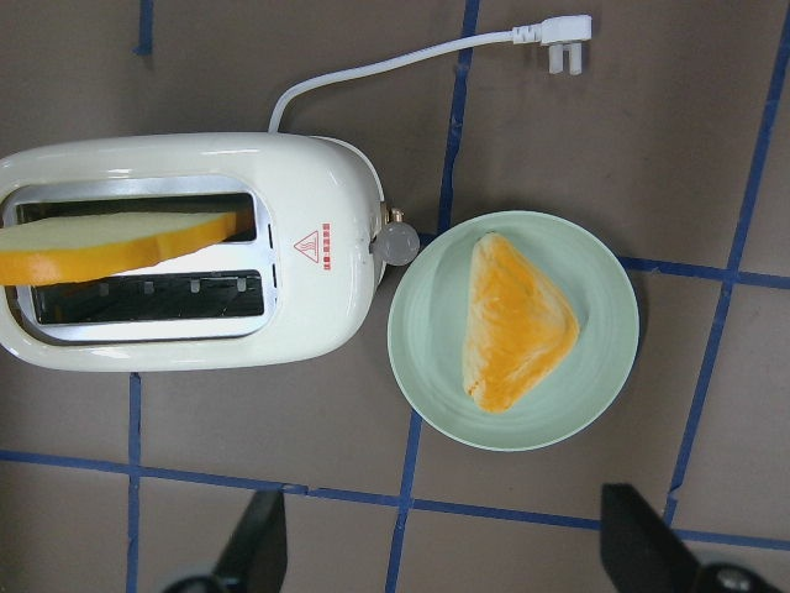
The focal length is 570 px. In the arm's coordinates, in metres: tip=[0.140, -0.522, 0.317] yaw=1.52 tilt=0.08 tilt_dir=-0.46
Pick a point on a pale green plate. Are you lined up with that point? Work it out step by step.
Pale green plate: pixel (426, 328)
Spot straight below the gripper: (424, 306)
Error right in the image ≈ 0.001 m
Error up in the image ≈ -0.019 m
Image right, in the arm's axes = (cos(yaw), sin(yaw)) = (cos(1.52), sin(1.52)) = (0.051, 0.999)
Image up, in the arm's axes = (-sin(yaw), cos(yaw)) = (-0.999, 0.051)
Move = error right × image right + error up × image up = 0.001 × (0.051, 0.999) + (-0.019) × (-0.999, 0.051) = (0.019, 0.000) m
Goal = tip + move = (0.140, -0.522) + (0.019, 0.000) = (0.159, -0.522) m
Distance to move = √(0.019² + 0.000²) = 0.019 m
Lined up (within 0.02 m)? 0.019 < 0.02, so yes
